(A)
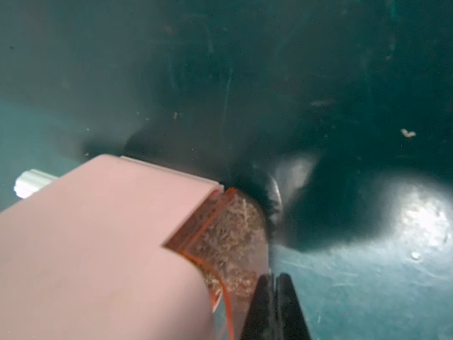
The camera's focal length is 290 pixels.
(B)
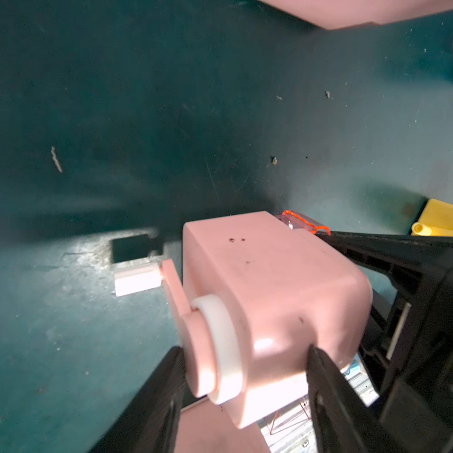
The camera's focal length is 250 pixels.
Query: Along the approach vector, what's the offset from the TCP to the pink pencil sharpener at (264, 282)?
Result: ~10 mm
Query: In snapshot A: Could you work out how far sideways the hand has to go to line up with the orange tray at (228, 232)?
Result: Left 11 mm
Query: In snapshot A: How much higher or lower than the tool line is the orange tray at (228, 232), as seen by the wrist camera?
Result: Up 21 mm
